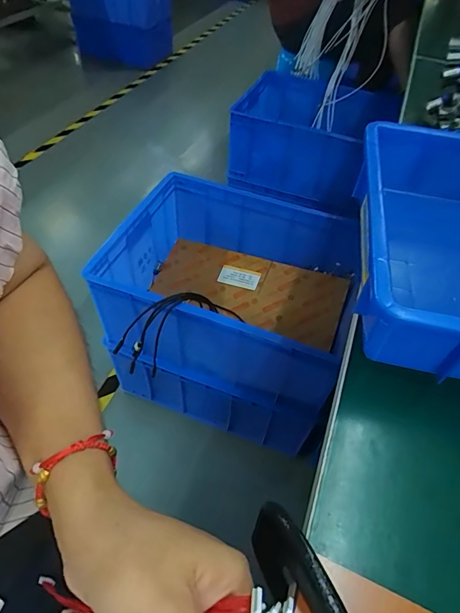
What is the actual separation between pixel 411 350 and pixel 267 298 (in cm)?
64.6

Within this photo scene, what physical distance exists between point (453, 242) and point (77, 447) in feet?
1.40

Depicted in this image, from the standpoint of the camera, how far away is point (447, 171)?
1.542ft

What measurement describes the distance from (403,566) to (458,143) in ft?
1.38

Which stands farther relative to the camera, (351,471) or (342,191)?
(342,191)

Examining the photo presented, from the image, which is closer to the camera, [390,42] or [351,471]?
[351,471]

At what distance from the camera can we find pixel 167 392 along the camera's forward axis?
3.290 ft

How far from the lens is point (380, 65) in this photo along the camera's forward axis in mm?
1717

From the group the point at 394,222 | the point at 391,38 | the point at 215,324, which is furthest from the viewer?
the point at 391,38

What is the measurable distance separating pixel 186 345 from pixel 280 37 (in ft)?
5.11

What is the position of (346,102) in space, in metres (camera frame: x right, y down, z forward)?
(0.432, -0.755, 1.481)

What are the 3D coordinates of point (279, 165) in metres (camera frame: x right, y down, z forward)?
(0.162, -0.460, 1.310)

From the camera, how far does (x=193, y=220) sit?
104.6 centimetres

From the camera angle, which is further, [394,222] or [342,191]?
[342,191]

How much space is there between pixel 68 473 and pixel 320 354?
0.51 meters

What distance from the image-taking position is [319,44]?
1.81 meters

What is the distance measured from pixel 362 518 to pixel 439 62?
89.7 cm

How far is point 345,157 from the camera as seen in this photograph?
115.4 cm

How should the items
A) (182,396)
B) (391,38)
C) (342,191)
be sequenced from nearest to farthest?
(182,396), (342,191), (391,38)

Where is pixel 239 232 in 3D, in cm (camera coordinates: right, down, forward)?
(2.4, -19.1, 102.8)

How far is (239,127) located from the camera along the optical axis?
51.38 inches

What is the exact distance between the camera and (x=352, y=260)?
37.91 inches

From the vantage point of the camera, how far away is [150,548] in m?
0.20
